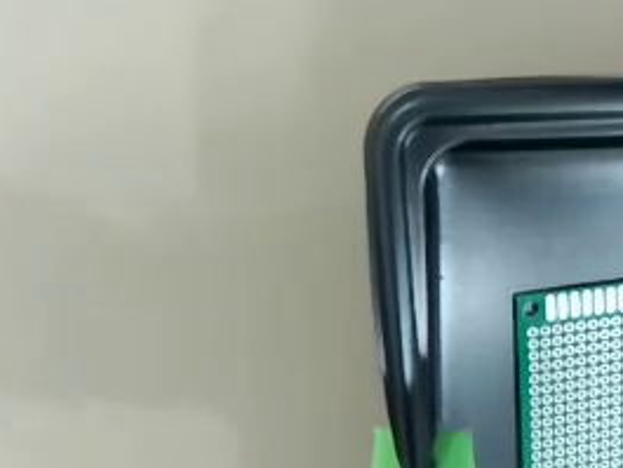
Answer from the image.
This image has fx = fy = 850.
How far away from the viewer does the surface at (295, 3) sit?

0.159 meters

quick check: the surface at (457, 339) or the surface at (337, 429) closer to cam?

the surface at (457, 339)

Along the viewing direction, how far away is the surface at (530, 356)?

0.152 meters

